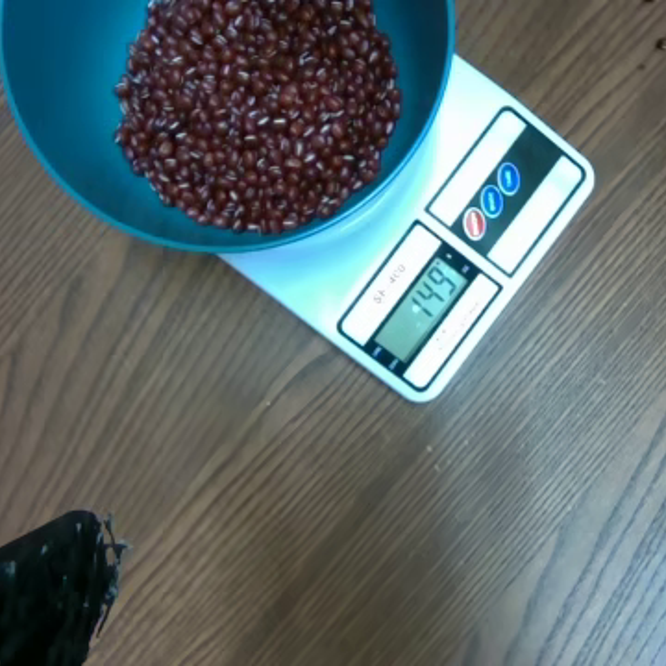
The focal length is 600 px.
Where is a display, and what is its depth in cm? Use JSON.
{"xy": [439, 287], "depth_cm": 30.1}
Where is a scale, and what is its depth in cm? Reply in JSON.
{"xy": [402, 283], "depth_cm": 29.9}
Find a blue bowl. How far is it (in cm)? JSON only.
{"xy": [63, 37], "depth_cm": 24.5}
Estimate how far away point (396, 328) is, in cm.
30.0
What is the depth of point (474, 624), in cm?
31.2
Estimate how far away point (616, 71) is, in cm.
32.3
